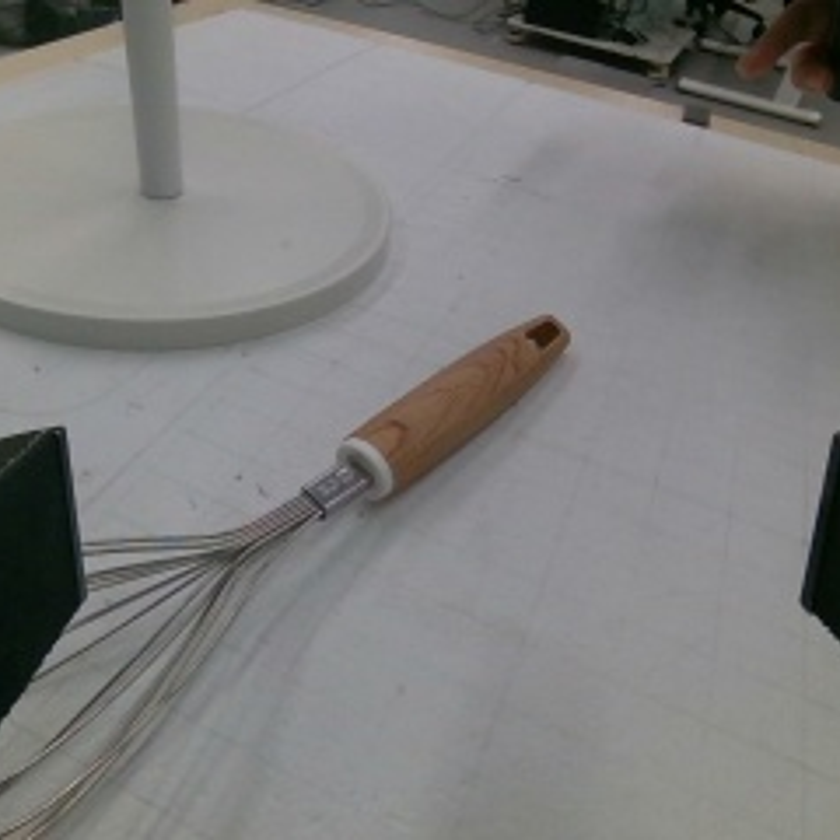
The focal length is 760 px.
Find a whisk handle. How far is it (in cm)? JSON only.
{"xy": [414, 432], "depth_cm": 22.9}
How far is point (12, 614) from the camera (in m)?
0.08
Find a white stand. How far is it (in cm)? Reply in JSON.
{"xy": [61, 236], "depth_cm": 30.7}
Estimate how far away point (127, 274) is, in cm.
29.0
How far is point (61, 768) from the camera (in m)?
0.16
